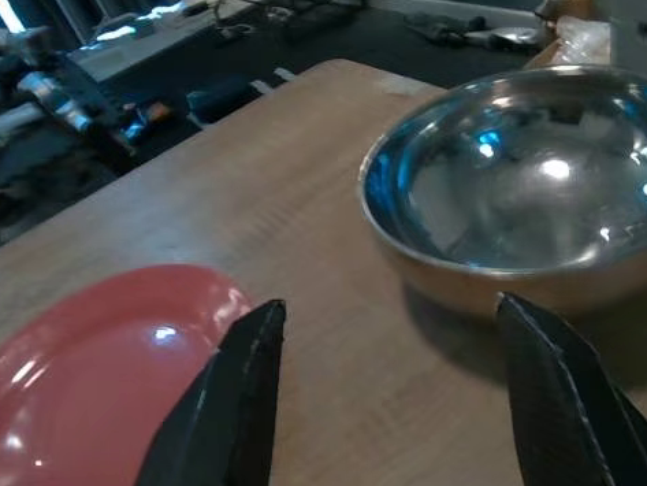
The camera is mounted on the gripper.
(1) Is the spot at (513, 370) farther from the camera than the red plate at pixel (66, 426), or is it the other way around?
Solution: red plate at pixel (66, 426)
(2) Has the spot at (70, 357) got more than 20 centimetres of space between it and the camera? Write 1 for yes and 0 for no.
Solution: 1
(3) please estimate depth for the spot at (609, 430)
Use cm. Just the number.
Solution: 6.9
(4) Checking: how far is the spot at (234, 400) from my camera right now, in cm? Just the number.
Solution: 7.6
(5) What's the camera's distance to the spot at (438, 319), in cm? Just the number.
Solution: 28.8
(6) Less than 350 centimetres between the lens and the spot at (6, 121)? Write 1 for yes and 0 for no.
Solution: 1
